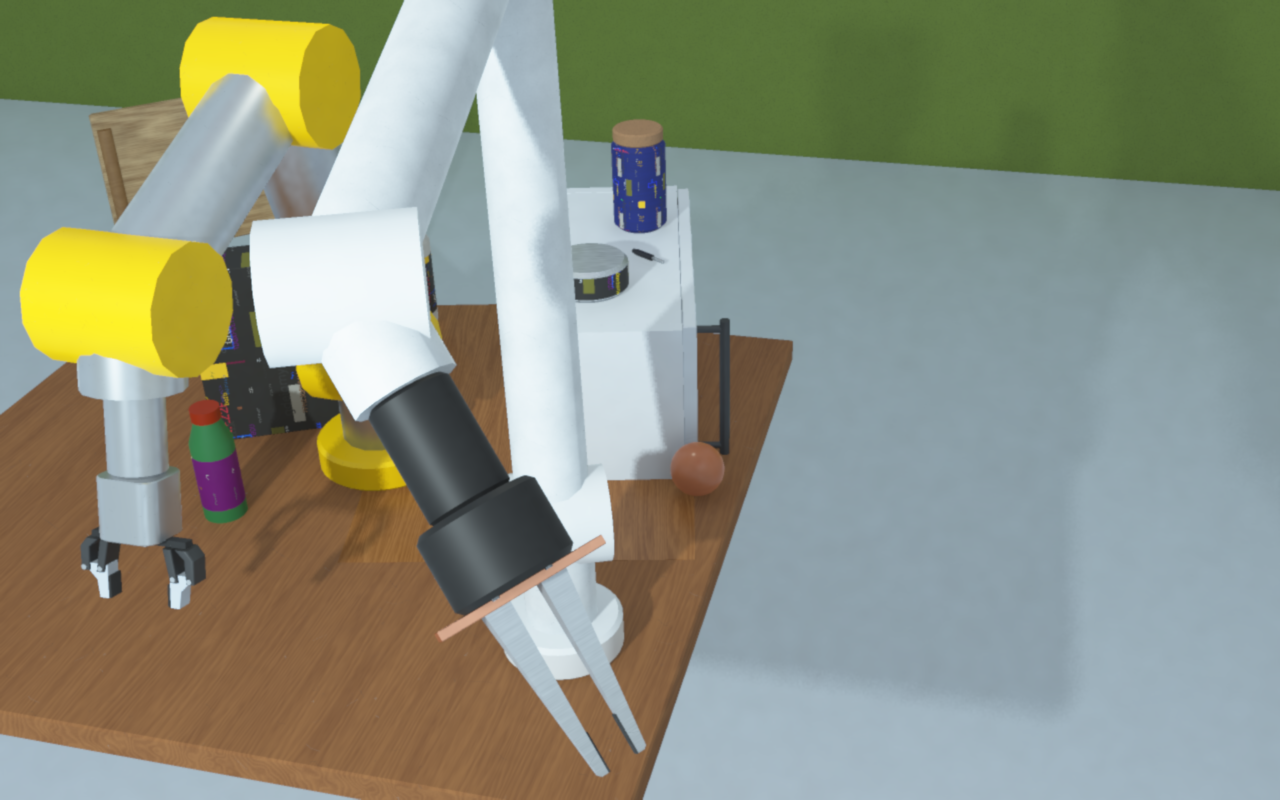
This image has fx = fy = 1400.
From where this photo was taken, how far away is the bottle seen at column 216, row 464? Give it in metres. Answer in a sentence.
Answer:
In this image, the depth of the bottle seen at column 216, row 464 is roughly 1.42 m.
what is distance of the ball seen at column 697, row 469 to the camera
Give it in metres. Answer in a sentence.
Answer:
The scene depth at the ball seen at column 697, row 469 is 1.44 m.
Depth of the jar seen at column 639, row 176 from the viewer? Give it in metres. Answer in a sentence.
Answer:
The range from the camera to the jar seen at column 639, row 176 is 1.59 m.
